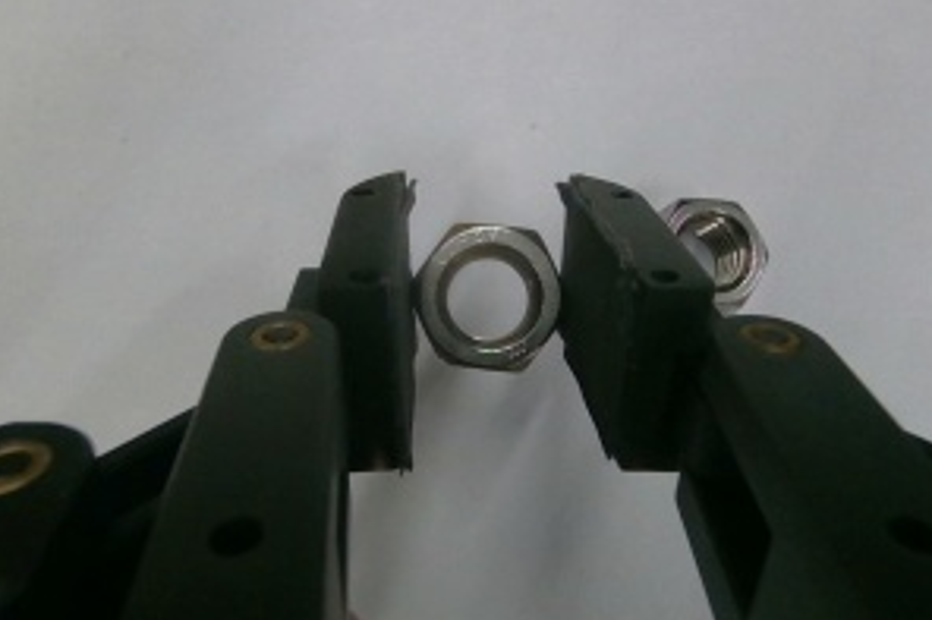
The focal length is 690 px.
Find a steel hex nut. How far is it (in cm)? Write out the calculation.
Location: (429, 300)
Edges: (488, 225), (488, 369)
Apparent span = 369 - 225 = 144 px
True span ≈ 1.9 cm
Distance from the camera = focal length * true span / apparent span = 690 * 1.9 / 144 = 9.1 cm
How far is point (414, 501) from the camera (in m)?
0.126
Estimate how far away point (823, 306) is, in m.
0.140
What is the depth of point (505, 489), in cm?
12.8
